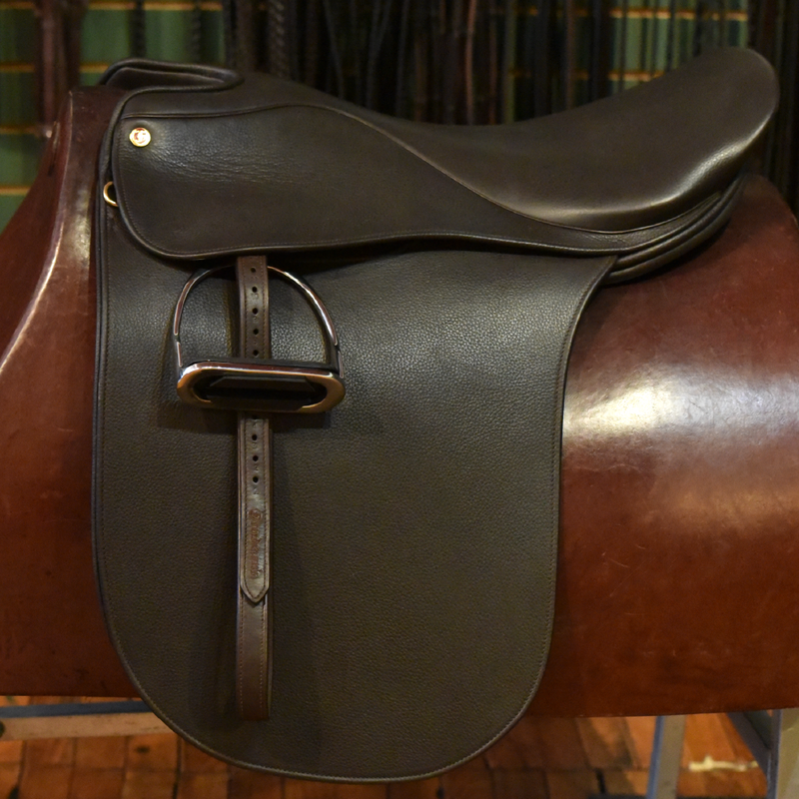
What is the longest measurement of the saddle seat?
~19.3in
